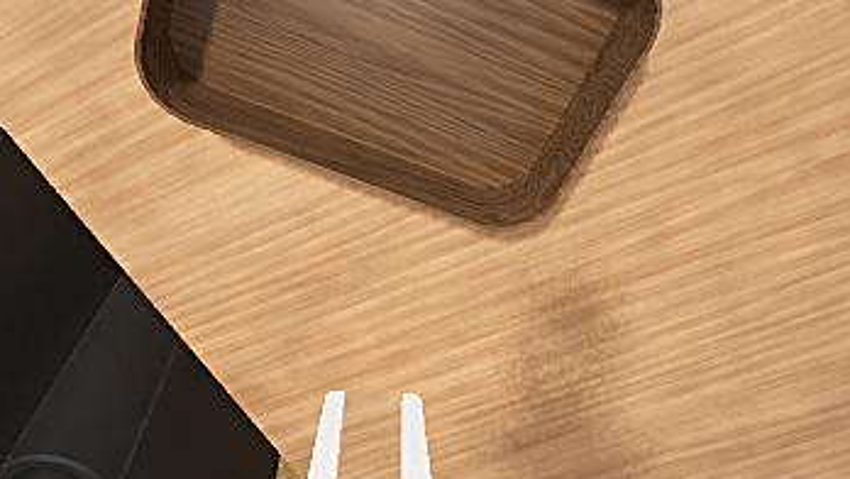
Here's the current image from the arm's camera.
Relative to the hand, does the spot at pixel x=81, y=89 fall on the left or right? Use a full sentence.
With the gripper as reference, the spot at pixel x=81, y=89 sits to the left.
whats the distance to the tray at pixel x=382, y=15 from the gripper fingers
Use a full sentence.
Measured from the fingertips, the tray is 0.270m away.
if the hand moves 0.12m straight ahead, does it still fall short of the spot at pixel x=81, y=89
Yes.
